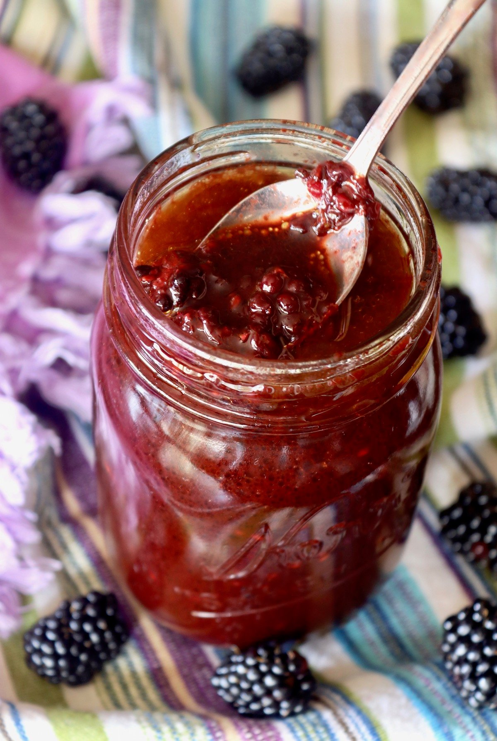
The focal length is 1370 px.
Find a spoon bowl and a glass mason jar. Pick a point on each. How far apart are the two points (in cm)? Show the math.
Spoon bowl: pixel (290, 208), depth ≈ 31.5 cm
Glass mason jar: pixel (259, 431), depth ≈ 28.9 cm
Difference across the image ≈ 5.1 cm
Depth difference = 31.5 − 28.9 = 2.6 cm
Distance = √(difference across the image² + depth difference²) = √(5.1² + 2.6²) = 5.7 cm
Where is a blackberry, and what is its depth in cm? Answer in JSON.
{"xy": [76, 639], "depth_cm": 35.4}
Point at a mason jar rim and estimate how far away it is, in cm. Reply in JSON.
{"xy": [290, 365], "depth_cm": 27.5}
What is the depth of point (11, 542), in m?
0.366
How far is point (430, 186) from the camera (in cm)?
43.3
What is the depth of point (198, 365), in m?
0.280
